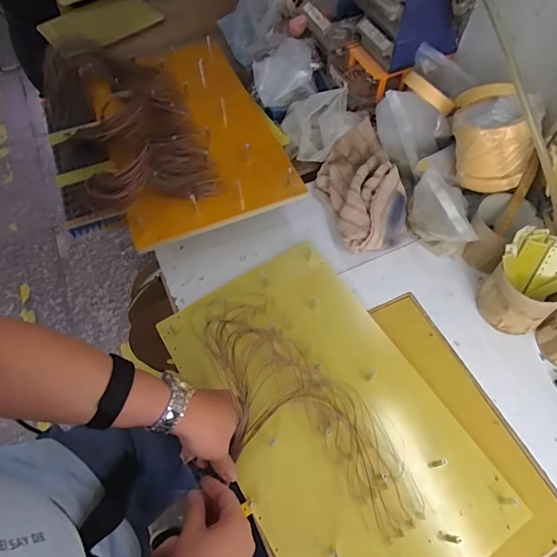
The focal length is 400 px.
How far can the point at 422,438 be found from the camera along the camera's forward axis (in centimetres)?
55.2

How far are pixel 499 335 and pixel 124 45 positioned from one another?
3.393ft

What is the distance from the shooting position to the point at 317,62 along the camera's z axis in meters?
0.845

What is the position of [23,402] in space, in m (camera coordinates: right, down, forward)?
(-0.222, 0.108, 0.348)

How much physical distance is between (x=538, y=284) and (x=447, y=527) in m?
0.359

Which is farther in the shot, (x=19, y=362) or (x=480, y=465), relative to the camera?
(x=480, y=465)

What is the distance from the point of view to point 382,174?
67.7 centimetres

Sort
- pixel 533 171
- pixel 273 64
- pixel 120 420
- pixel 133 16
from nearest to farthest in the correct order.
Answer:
pixel 120 420
pixel 533 171
pixel 273 64
pixel 133 16

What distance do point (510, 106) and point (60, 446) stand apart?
796 millimetres

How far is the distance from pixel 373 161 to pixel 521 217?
0.259 meters

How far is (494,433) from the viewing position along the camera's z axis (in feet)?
1.805

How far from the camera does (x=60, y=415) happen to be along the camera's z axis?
0.371 meters

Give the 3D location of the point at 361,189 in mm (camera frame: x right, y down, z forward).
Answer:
(144, -155, 694)

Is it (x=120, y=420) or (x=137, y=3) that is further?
(x=137, y=3)

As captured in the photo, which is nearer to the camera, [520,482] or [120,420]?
[120,420]

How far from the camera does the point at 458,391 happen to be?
587mm

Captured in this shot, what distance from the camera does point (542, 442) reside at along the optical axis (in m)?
0.549

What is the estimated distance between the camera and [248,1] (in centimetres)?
94.0

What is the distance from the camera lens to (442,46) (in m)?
0.741

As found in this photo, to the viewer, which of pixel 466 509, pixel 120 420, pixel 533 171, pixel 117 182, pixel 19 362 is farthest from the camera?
pixel 533 171

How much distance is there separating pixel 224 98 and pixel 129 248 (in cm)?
100.2

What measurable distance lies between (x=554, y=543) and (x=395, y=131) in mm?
648

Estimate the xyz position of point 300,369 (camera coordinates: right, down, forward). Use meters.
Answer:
(0.031, 0.130, 0.571)
